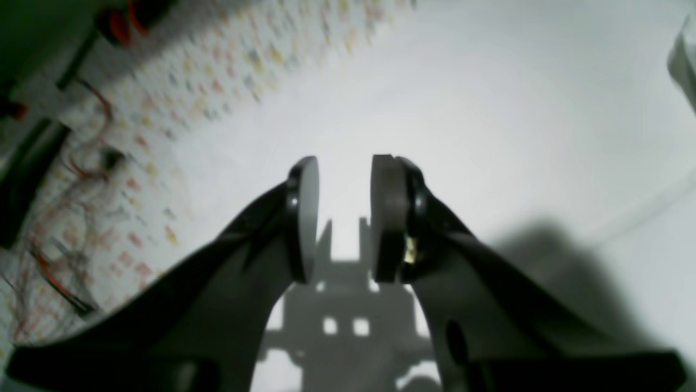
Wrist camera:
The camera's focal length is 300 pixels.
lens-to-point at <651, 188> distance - 0.193 m
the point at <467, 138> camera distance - 0.241 m
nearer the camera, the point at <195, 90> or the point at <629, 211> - the point at <629, 211>
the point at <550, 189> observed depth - 0.210 m
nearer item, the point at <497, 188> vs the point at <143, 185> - the point at <497, 188>
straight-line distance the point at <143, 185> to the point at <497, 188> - 0.354 m
